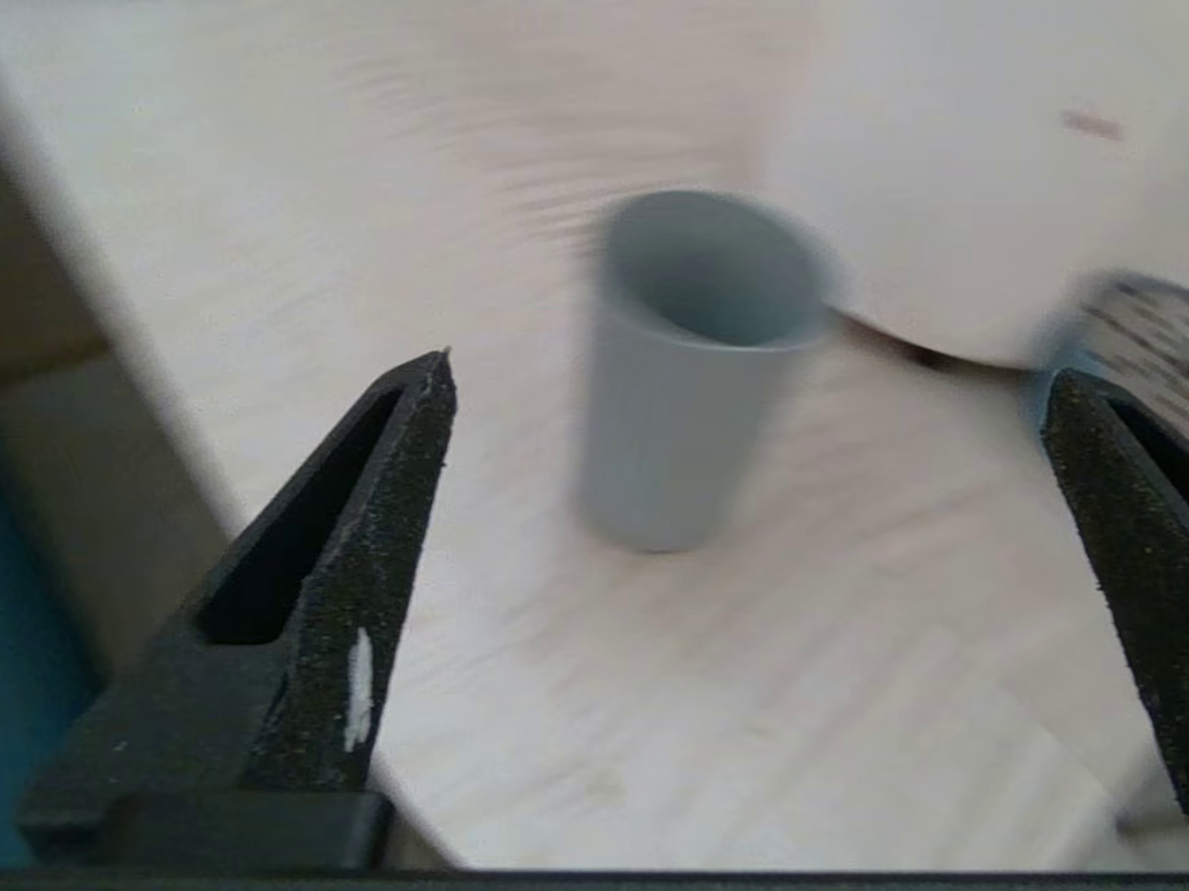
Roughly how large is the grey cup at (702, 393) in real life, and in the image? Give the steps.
Physical size ≈ 12.7 cm
Endpoints: (686, 549), (724, 196)
Apparent size = √((724 − 686)² + (549 − 196)²) = 355 px
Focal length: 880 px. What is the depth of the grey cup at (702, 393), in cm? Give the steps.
Depth = focal length × physical size / apparent size = 880 × 12.7 / 355 = 31.5 cm
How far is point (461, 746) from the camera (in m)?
0.268
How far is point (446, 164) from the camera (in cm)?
48.0
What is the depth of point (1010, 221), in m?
0.359
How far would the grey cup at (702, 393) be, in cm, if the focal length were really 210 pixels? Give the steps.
Depth = focal length × physical size / apparent size = 210 × 12.7 / 355 = 7.5 cm
